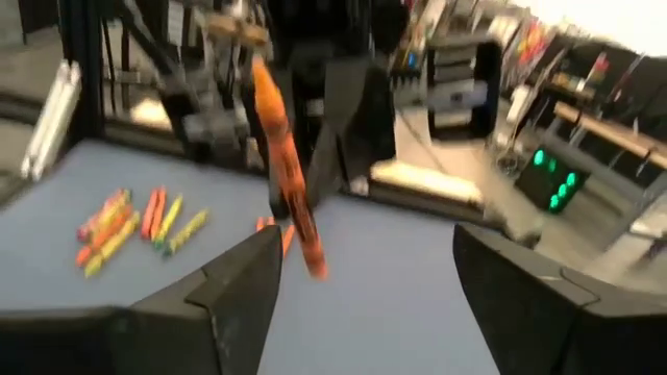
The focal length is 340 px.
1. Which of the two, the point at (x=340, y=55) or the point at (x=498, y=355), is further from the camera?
the point at (x=340, y=55)
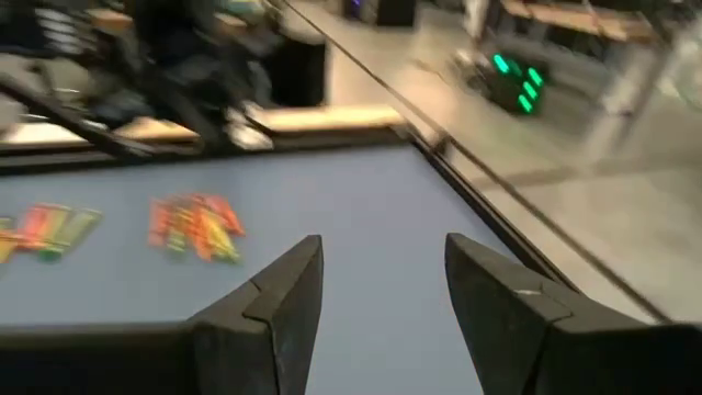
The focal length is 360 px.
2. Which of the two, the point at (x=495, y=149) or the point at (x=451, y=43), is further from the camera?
the point at (x=451, y=43)
